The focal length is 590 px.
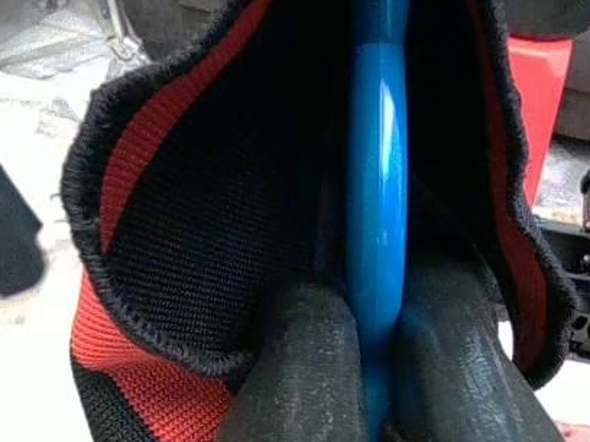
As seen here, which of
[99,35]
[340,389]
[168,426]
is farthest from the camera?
[99,35]

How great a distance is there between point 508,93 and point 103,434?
0.273 feet

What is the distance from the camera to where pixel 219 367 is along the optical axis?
8.1cm

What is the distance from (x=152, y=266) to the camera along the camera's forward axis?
0.274 feet

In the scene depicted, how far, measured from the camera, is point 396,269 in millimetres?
79

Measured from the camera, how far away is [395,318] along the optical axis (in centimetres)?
8.0

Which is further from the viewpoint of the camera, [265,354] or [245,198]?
[245,198]

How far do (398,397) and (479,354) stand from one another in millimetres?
13

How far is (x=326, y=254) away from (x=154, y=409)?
3.8 centimetres

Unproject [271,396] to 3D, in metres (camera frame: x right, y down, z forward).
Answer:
(-0.002, 0.019, 0.061)

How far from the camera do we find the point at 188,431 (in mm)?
92

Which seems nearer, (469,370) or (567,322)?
(469,370)

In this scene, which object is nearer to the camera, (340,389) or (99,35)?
(340,389)

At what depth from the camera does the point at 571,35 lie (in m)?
0.814

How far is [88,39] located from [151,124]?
140.1 centimetres

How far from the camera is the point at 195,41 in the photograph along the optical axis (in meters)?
0.069

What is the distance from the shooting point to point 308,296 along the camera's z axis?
0.079 m

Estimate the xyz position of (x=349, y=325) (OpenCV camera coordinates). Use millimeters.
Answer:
(7, 14, 75)

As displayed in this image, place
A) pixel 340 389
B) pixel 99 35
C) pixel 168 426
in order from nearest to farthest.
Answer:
pixel 340 389
pixel 168 426
pixel 99 35

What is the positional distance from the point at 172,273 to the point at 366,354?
31 millimetres

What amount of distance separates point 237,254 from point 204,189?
13 mm

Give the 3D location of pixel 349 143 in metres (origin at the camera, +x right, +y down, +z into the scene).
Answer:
(0.008, -0.011, 0.081)

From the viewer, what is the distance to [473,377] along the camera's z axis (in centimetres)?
6.2
